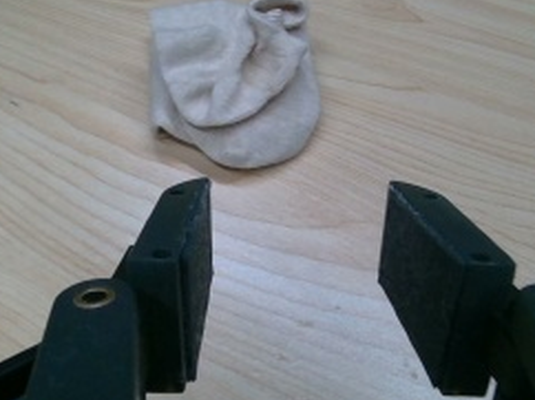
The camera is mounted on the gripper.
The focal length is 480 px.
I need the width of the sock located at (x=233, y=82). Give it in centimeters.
Close to 8.3cm.
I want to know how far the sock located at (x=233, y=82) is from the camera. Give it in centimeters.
21.9cm from the camera.
